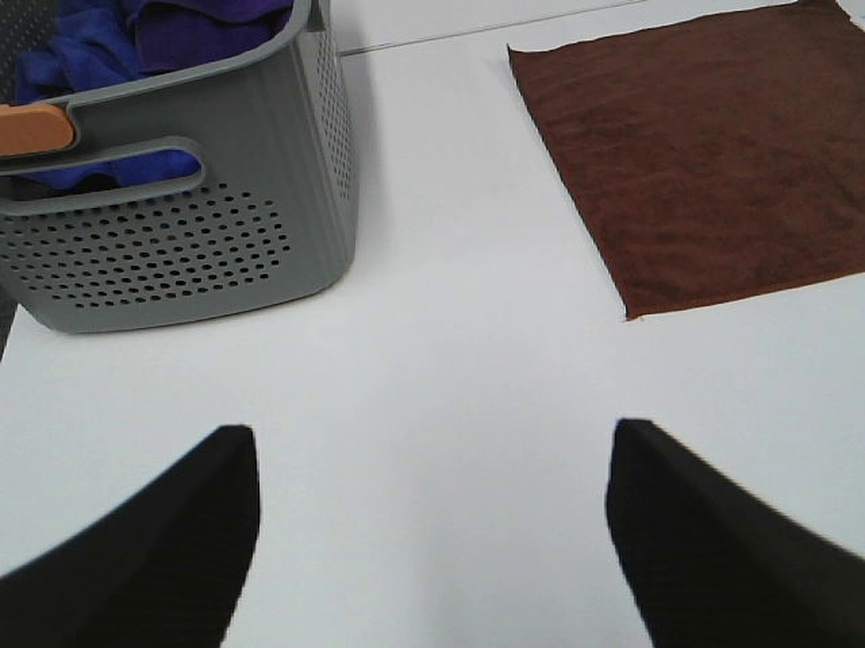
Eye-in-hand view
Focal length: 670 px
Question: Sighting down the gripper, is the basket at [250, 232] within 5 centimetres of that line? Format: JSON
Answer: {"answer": false}

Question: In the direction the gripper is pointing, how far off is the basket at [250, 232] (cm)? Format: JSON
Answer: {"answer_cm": 30.2}

